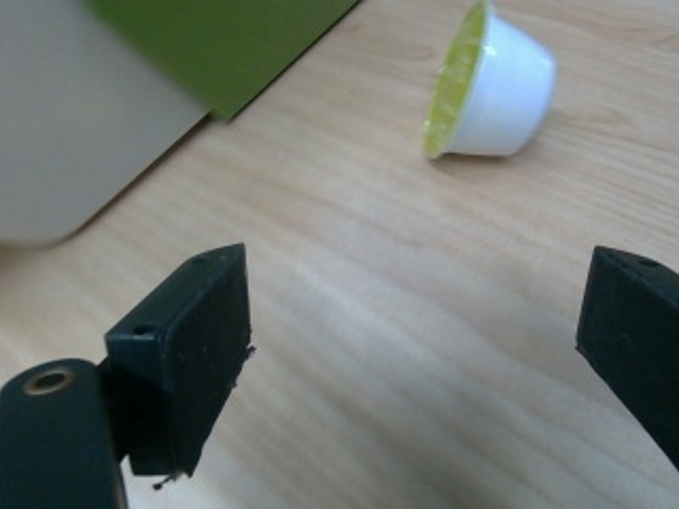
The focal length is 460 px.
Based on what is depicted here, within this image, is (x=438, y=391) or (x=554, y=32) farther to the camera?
(x=554, y=32)

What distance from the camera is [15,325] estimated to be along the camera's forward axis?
6.10 inches

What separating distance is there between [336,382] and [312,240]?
0.050 m

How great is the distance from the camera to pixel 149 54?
15.5cm

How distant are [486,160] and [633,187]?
5.3 cm

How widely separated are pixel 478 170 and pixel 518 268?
4.3 centimetres

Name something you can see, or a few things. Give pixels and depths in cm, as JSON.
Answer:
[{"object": "glossy white plastic capsule", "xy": [493, 85], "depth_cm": 14.8}]

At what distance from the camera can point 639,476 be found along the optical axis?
0.366 feet

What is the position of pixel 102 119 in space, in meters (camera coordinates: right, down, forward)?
(-0.078, -0.045, 0.158)

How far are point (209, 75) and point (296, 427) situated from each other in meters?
0.130

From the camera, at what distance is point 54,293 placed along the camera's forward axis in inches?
6.30

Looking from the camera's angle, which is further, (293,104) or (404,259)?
(293,104)

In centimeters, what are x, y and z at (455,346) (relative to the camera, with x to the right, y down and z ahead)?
(3.4, 2.7, 13.4)

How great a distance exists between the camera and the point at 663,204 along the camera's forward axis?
15.3 cm

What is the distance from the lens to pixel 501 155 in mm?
172

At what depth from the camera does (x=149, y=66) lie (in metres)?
0.160

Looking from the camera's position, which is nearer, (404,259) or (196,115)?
(404,259)

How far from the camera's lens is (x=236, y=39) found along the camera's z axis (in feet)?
0.590
